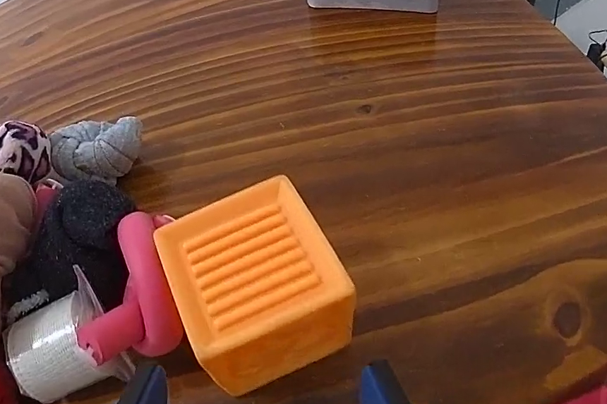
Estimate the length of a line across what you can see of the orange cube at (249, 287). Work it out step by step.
Real span ≈ 5.3 cm
Edges: (181, 319), (333, 250)
Span in the image = √((333 - 181)² + (319 - 250)²) = 167 px
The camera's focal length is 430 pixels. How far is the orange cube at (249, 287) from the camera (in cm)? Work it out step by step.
Distance = focal length · real span / span in the image = 430 · 5.3 / 167 = 13.6 cm
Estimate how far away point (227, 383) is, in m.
0.15
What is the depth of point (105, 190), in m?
0.18
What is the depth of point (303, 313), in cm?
13.0
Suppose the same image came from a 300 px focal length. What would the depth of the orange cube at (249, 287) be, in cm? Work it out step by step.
Distance = focal length · real span / span in the image = 300 · 5.3 / 167 = 9.5 cm
